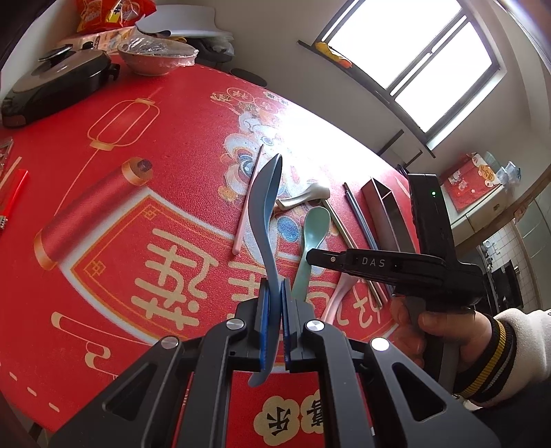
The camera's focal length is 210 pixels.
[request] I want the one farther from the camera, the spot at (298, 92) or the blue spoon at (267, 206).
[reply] The spot at (298, 92).
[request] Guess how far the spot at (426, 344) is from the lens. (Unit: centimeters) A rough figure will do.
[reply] 13 cm.
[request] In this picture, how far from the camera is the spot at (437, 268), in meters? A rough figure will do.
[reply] 0.11 m.
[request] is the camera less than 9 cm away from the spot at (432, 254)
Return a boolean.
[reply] False
